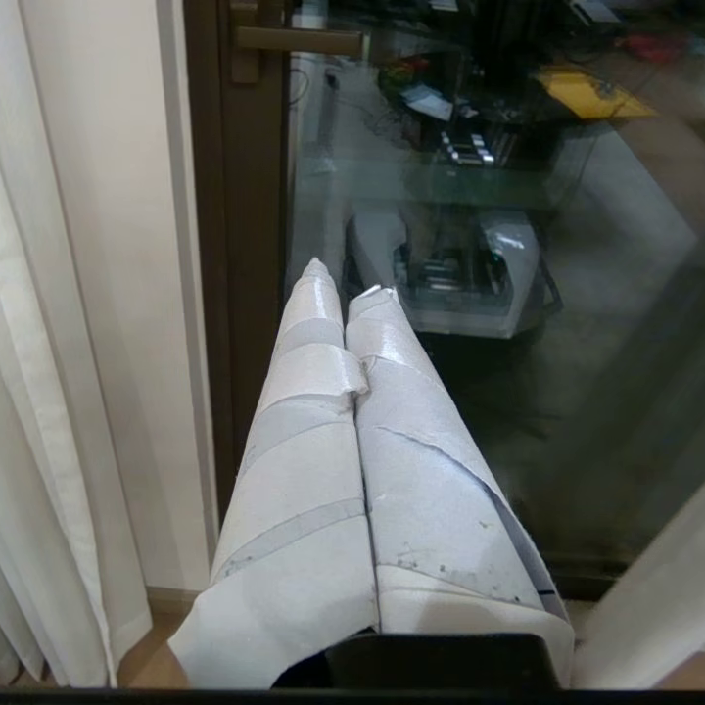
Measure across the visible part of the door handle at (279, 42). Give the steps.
Physical span ≈ 12.0 cm
Edge pixels: (231, 42), (363, 42)
Apparent span = 363 - 231 = 132 px
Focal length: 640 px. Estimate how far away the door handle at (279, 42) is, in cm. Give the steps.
Distance = focal length · physical span / apparent span = 640 · 12.0 / 132 = 58.2 cm
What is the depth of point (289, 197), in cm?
74.3
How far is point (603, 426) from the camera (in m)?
0.988
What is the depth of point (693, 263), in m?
0.778
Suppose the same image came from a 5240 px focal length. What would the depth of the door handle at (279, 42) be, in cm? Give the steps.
Distance = focal length · physical span / apparent span = 5240 · 12.0 / 132 = 476.4 cm
